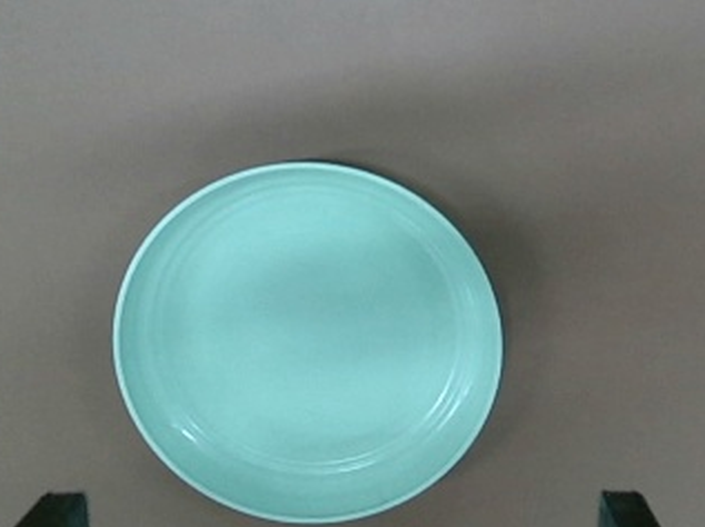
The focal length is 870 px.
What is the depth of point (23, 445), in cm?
48.2
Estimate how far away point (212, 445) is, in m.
0.471
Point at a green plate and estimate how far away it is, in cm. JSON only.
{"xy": [308, 336], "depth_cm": 46.4}
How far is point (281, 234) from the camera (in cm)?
45.1
